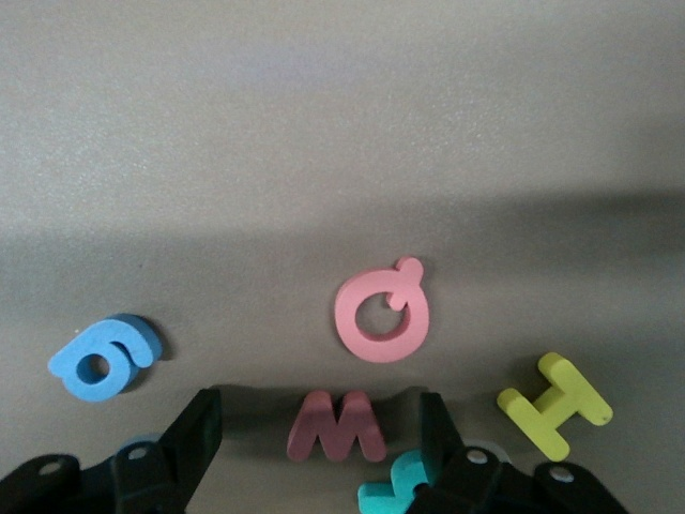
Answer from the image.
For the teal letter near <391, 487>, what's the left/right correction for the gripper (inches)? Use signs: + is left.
-1.1

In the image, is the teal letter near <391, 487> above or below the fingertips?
below

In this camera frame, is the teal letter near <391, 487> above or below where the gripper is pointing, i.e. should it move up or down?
down

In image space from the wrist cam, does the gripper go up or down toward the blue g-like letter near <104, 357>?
up

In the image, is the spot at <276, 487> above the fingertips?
no

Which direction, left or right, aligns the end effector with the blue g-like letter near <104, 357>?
left

